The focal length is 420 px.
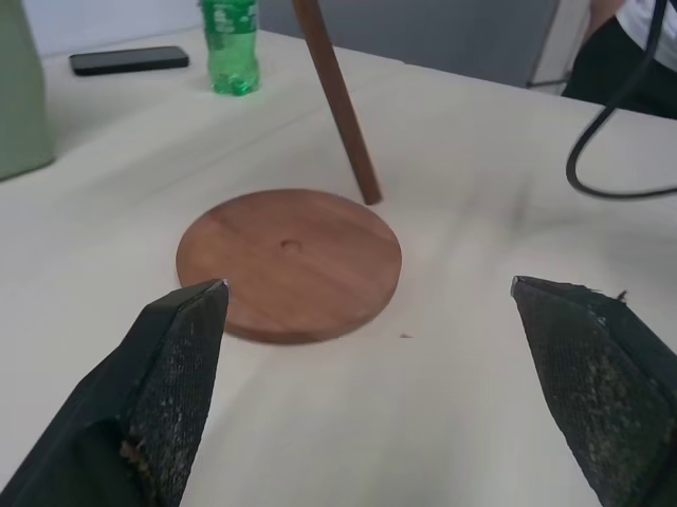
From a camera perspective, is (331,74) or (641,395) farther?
(331,74)

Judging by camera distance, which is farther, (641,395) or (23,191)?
(23,191)

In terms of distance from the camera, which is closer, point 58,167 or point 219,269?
point 219,269

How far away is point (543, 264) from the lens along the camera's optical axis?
11.07 inches

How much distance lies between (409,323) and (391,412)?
0.057 metres

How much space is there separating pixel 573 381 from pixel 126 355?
0.078 m

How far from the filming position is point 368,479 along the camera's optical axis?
0.165 meters

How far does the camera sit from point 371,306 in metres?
0.228

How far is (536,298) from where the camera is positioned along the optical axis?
0.303 feet

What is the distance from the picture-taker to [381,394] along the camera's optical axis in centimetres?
19.7

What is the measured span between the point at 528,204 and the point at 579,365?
11.63 inches

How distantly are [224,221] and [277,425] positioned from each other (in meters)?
0.146

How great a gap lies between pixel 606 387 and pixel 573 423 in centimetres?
1.3

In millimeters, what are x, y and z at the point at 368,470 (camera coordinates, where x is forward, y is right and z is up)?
(168, 12, -86)

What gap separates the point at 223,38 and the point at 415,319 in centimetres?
38.9

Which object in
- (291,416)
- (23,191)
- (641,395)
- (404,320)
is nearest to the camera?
(641,395)

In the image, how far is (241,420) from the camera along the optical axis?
18.3cm

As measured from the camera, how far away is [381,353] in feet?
0.711

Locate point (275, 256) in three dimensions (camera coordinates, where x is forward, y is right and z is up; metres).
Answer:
(0.255, -0.038, 0.000)

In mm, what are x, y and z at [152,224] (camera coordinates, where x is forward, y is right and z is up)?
(291, -130, 22)

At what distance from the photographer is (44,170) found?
0.341 m

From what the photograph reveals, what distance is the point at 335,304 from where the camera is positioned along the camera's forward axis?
0.745 ft

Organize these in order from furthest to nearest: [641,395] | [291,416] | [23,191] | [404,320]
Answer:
[23,191], [404,320], [291,416], [641,395]
